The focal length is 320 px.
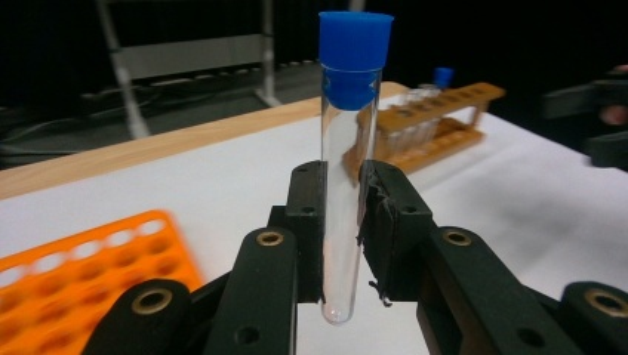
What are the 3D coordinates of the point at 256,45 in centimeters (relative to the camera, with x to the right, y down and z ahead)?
(-32.2, -75.2, 180.8)

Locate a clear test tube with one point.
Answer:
[341,215]

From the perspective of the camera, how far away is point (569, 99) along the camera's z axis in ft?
1.01

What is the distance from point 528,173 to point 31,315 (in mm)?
534

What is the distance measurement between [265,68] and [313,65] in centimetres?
83.2

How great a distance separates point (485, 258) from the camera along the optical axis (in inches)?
2.51

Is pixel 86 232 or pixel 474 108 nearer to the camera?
pixel 86 232

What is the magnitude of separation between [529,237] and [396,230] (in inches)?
13.66

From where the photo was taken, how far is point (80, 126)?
162.8cm

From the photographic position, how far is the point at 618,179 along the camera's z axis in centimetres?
44.2

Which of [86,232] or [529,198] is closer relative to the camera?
[86,232]

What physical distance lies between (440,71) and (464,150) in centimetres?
14.8

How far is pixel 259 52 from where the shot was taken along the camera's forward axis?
6.041 feet

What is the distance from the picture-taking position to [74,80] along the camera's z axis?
4.433 ft

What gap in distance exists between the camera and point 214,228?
32.3 cm

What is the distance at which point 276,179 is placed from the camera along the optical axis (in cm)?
39.1

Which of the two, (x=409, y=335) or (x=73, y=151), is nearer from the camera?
(x=409, y=335)

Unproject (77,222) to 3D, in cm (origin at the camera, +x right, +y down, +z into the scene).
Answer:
(-23.4, 4.4, 31.6)
